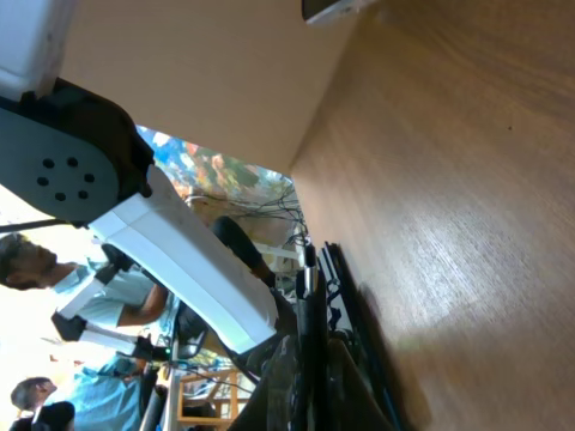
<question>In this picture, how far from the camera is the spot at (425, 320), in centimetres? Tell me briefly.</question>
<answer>The range from the camera to the spot at (425, 320) is 40.2 cm.</answer>
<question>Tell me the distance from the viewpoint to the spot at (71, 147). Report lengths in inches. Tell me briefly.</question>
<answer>The distance between the lens and the spot at (71, 147) is 9.9 in.</answer>
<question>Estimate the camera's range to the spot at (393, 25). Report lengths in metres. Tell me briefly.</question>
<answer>Seen from the camera, the spot at (393, 25) lies at a depth of 0.622 m.</answer>
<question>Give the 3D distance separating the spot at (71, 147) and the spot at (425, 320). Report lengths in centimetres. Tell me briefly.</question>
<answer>From the spot at (71, 147) to the spot at (425, 320) it is 35.4 cm.</answer>
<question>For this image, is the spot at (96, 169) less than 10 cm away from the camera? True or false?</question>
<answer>False</answer>
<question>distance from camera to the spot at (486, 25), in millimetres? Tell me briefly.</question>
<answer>Along the camera's viewing axis, the spot at (486, 25) is 421 mm out.</answer>
